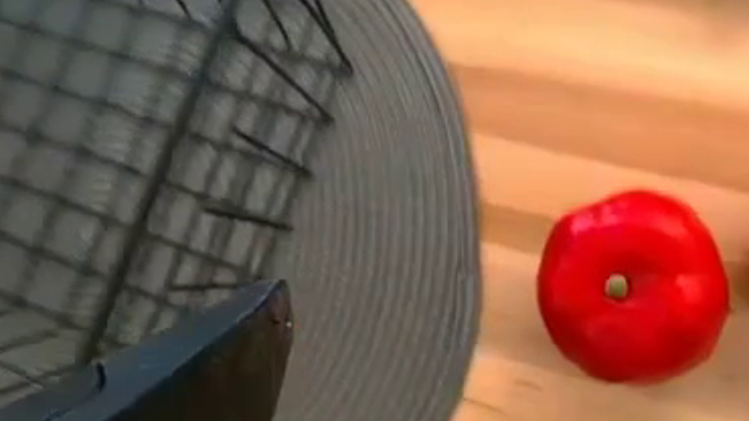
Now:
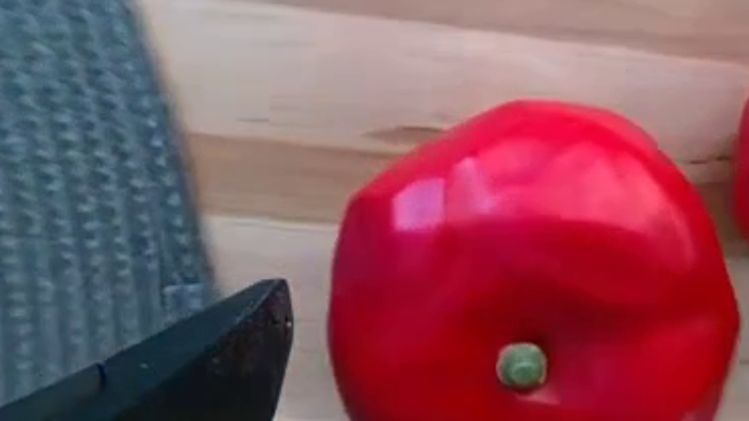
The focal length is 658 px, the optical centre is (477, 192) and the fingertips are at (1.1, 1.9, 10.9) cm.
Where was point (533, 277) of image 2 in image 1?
[627, 247]
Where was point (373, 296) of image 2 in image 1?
[556, 259]
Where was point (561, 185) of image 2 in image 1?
[644, 212]
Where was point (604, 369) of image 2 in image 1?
[654, 292]
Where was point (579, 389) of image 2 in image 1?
[643, 300]
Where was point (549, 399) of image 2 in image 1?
[629, 304]
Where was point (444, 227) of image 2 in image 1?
[590, 228]
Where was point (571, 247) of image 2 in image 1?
[644, 237]
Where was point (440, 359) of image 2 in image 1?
[585, 279]
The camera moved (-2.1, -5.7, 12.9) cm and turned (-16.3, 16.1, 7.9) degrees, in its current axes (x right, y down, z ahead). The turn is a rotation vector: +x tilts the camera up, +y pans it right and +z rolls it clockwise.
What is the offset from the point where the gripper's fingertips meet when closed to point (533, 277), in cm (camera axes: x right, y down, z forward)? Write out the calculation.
In image 1: (627, 247)
Lens distortion: small
Without the rotation = (627, 247) rotated by (16.3, -16.1, -7.9) degrees = (433, 50)
Parallax in y = 50 - 277 = -227 px
Pixels from centre = 50 - 192 = -142 px
Depth = (focal length * move down - pixels from centre * move ahead) / parallax = (658 * (-5.7) - (-142) * 12.9) / (-227) = (-3750.6 - (-1831.8)) / (-227) = -1918.8 / (-227) = 8.5 cm
Right of the camera = (x - centre x) * depth / focal length = (533 - 477) * 8.5 / 658 = 0.7 cm
Down from the camera = (y - centre y) * depth / focal length = (277 - 192) * 8.5 / 658 = 1.1 cm
From the fingertips = (right, down, depth) - fingertips = (0.7, 1.1, 8.5) - (1.1, 1.9, 10.9) = (-0.4, -0.8, -2.4) cm
Between the fingers? maybe
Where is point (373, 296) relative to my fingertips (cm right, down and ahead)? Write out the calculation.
In image 1: (556, 259)
Lens distortion: small
Without the rotation = (556, 259) rotated by (16.3, -16.1, -7.9) degrees = (364, 71)
Parallax in y = 71 - 296 = -225 px
Pixels from centre = 71 - 192 = -121 px
Depth = (focal length * move down - pixels from centre * move ahead) / parallax = (658 * (-5.7) - (-121) * 12.9) / (-225) = (-3750.6 - (-1560.9)) / (-225) = -2189.7 / (-225) = 9.7 cm
Right of the camera = (x - centre x) * depth / focal length = (373 - 477) * 9.7 / 658 = -1.5 cm
Down from the camera = (y - centre y) * depth / focal length = (296 - 192) * 9.7 / 658 = 1.5 cm
From the fingertips = (right, down, depth) - fingertips = (-1.5, 1.5, 9.7) - (1.1, 1.9, 10.9) = (-2.6, -0.4, -1.2) cm
Between the fingers? maybe
